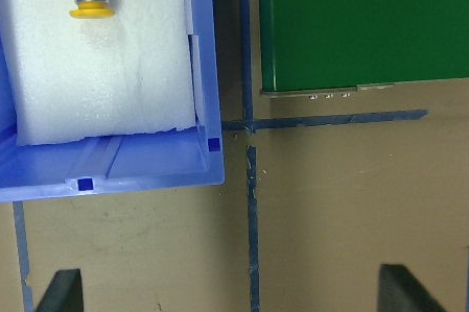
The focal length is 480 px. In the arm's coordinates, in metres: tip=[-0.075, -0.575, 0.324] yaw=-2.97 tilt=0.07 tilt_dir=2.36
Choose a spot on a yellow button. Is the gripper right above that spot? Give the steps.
Yellow button: at (91, 8)
Spot straight below the gripper: (189, 115)
Gap right in the image ≈ -0.082 m
Gap up in the image ≈ 0.099 m
Image right, in the arm's axes = (cos(yaw), sin(yaw)) = (cos(-2.97), sin(-2.97)) = (-0.985, -0.171)
Image up, in the arm's axes = (-sin(yaw), cos(yaw)) = (0.171, -0.985)
Move = gap right * image right + gap up * image up = -0.082 * (-0.985, -0.171) + 0.099 * (0.171, -0.985) = (0.098, -0.083) m
Goal = tip + move = (-0.075, -0.575) + (0.098, -0.083) = (0.023, -0.658) m
Distance to move = sqrt(0.098^2 + (-0.083)^2) = 0.128 m
Lined up (within 0.02 m)? 0.128 >= 0.02, so no
